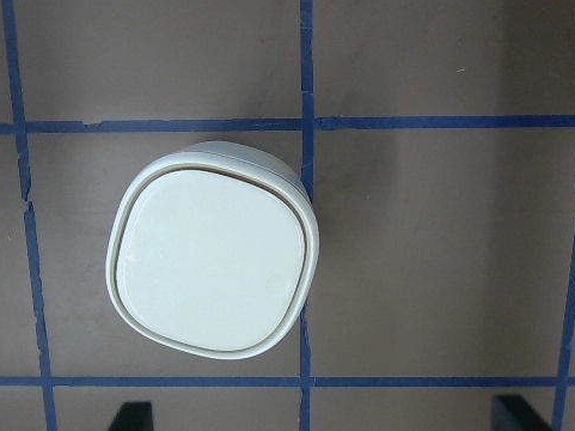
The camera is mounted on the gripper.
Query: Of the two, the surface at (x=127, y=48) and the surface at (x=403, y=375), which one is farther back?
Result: The surface at (x=403, y=375) sits farther back.
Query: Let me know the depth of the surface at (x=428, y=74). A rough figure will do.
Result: Close to 0.44 metres.
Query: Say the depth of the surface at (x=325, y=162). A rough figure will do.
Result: Depth: 0.46 metres.
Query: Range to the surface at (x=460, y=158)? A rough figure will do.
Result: The depth is 0.46 metres.
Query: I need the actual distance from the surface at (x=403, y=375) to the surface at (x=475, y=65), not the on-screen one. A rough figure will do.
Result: Straight line: 0.28 metres.
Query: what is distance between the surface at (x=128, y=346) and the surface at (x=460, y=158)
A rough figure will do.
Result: Looks like 0.34 metres.
